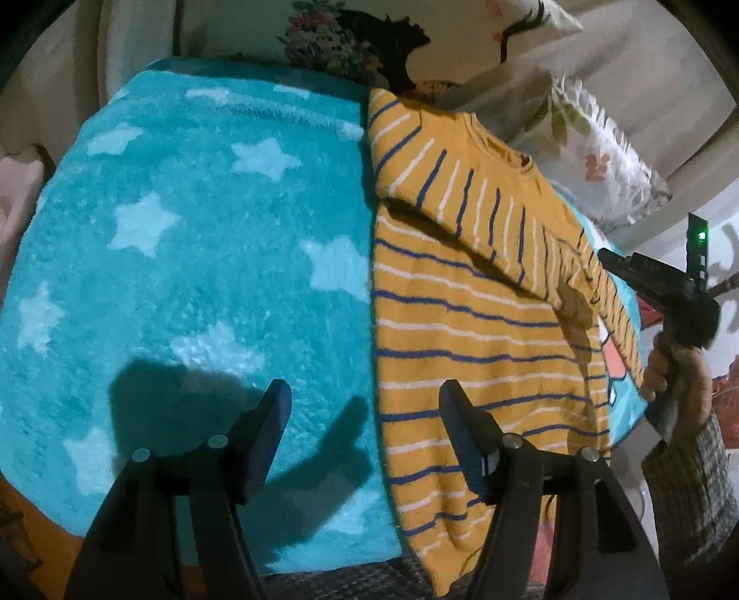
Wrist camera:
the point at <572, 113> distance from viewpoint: 29.2cm
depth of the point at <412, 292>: 21.3cm
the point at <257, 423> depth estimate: 8.4cm
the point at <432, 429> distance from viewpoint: 17.9cm
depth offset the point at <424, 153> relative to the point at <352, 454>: 8.9cm
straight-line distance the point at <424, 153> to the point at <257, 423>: 27.9cm
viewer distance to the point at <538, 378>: 21.9cm
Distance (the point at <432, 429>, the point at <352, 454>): 5.7cm
